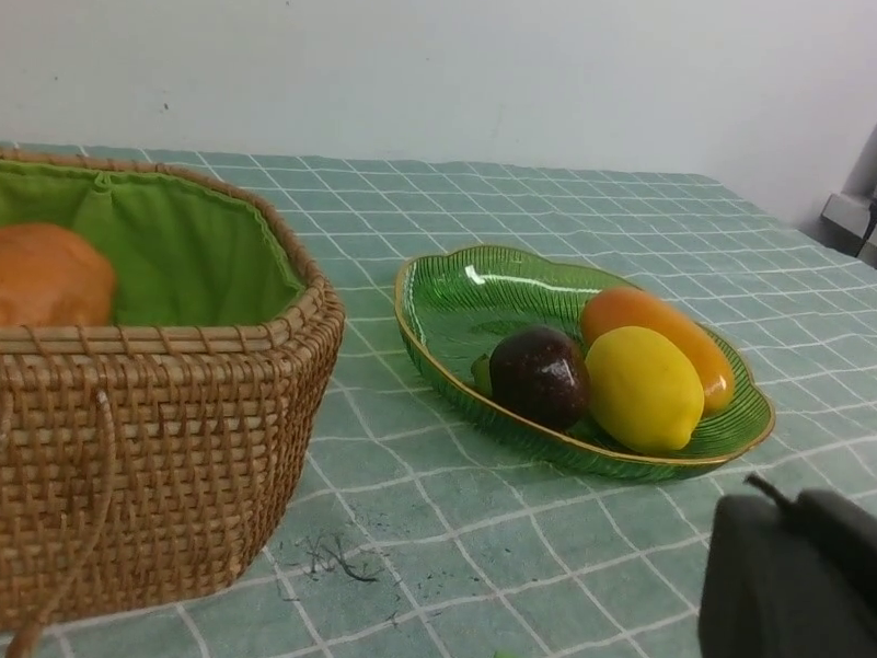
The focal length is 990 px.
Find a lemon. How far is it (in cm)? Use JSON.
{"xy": [646, 387], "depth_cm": 56.3}
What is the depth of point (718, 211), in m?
1.080
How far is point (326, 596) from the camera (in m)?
0.427
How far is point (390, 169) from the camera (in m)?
0.914
